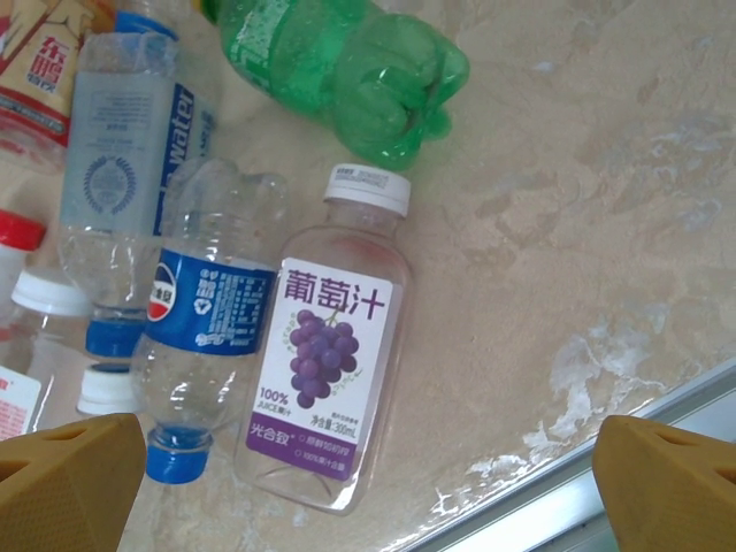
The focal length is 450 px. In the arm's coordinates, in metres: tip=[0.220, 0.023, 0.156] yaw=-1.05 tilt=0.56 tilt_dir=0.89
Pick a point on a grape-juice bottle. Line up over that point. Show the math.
Grape-juice bottle: pixel (328, 368)
Where the gripper would land: (431, 351)
Error right in the image ≈ -0.042 m
Error up in the image ≈ -0.003 m
Image right, in the arm's axes = (cos(yaw), sin(yaw)) = (cos(-1.05), sin(-1.05)) = (0.498, -0.867)
Image up, in the arm's axes = (-sin(yaw), cos(yaw)) = (0.867, 0.498)
Move = error right * image right + error up * image up = -0.042 * (0.498, -0.867) + (-0.003) * (0.867, 0.498) = (-0.024, 0.035) m
Goal = tip + move = (0.220, 0.023) + (-0.024, 0.035) = (0.196, 0.058) m
Distance to move = sqrt((-0.024)^2 + 0.035^2) = 0.042 m
Lined up already (within 0.02 m)? 0.042 >= 0.02, so no
